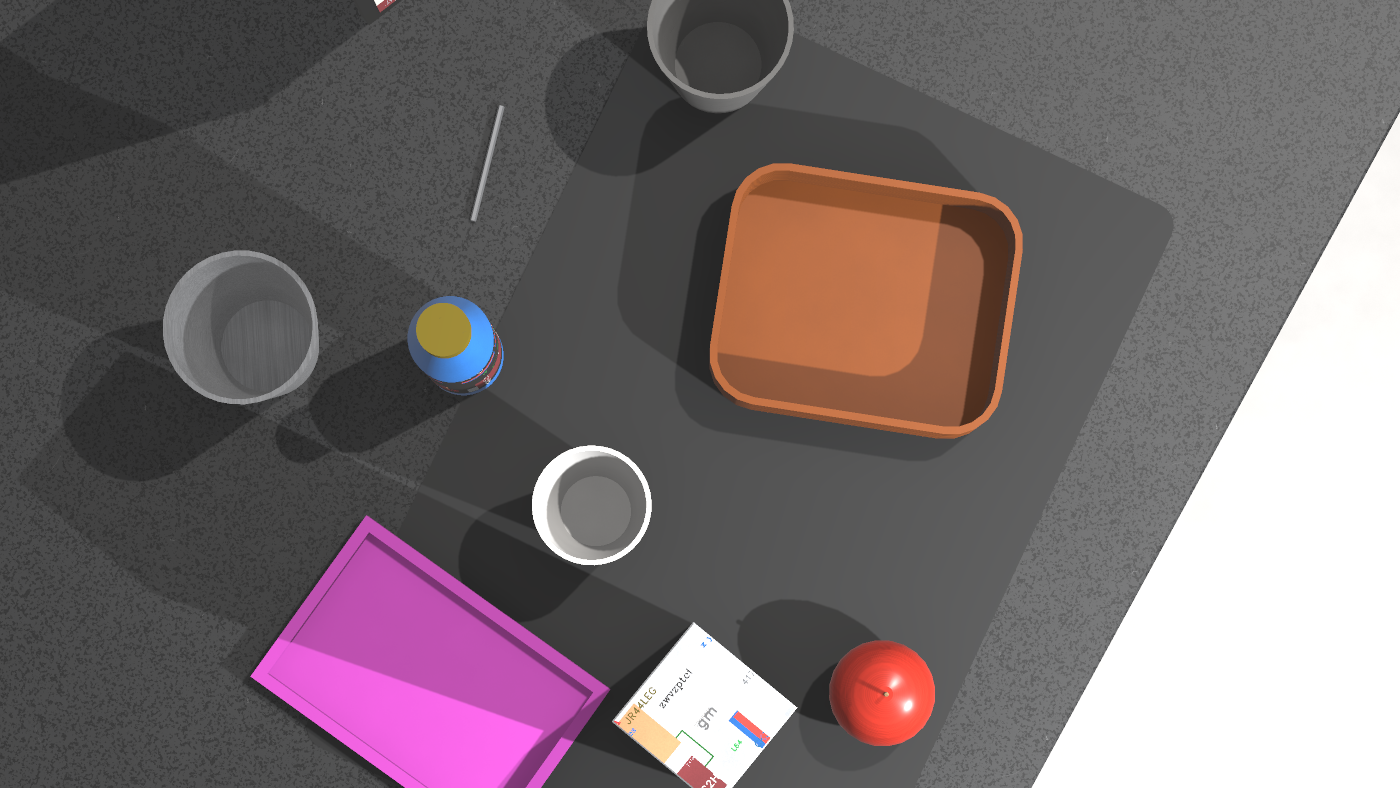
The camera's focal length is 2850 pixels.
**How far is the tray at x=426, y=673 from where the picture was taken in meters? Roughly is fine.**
roughly 1.7 metres

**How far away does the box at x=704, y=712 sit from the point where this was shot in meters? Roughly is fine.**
roughly 1.5 metres

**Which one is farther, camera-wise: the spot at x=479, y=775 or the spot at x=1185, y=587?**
the spot at x=1185, y=587

